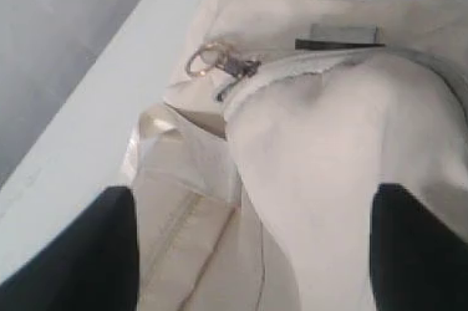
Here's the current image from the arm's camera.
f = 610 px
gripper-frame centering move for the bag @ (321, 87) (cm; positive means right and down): [3, 4]
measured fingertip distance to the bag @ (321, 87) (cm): 17
